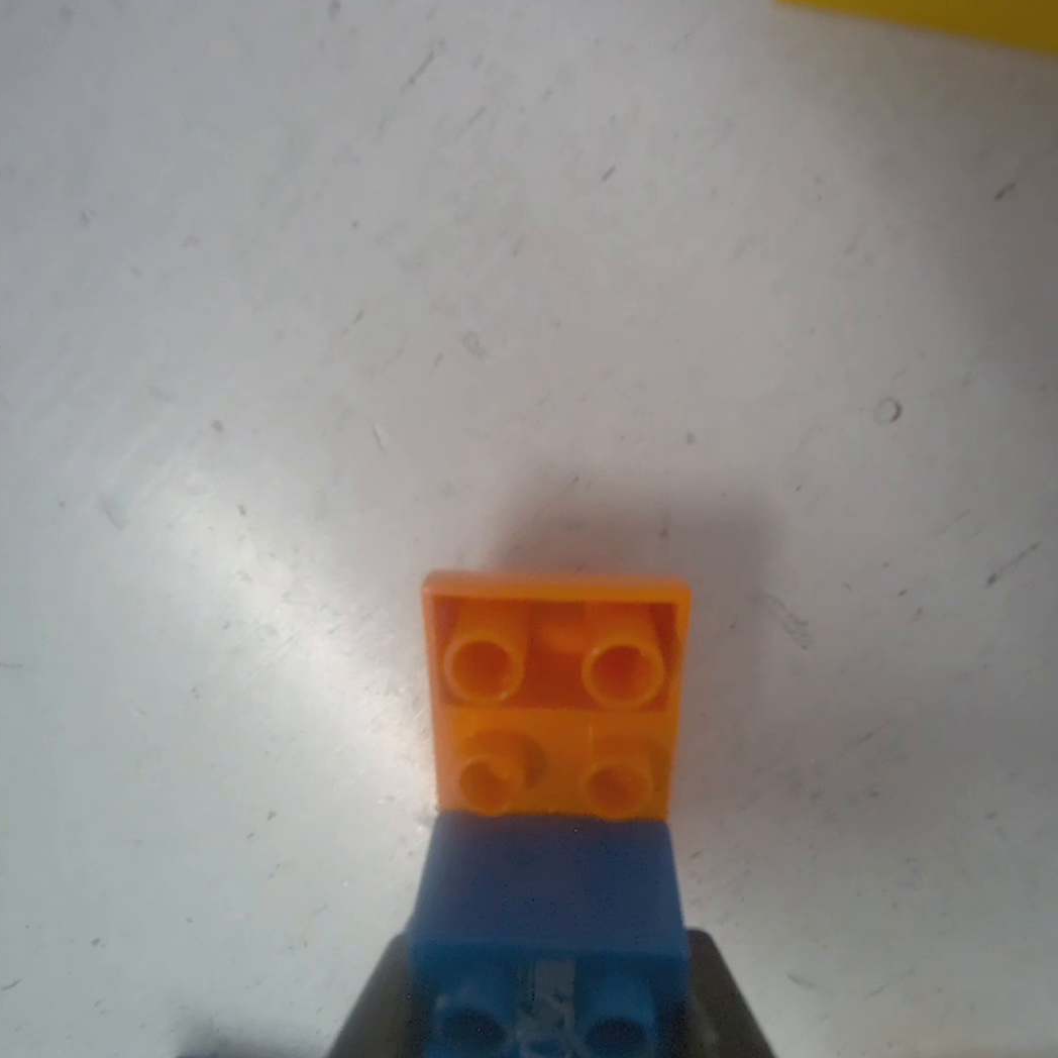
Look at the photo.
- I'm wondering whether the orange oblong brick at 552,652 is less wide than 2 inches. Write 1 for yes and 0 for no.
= 1
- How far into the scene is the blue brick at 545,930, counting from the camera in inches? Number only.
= 3.0
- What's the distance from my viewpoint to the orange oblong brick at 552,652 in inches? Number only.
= 3.4
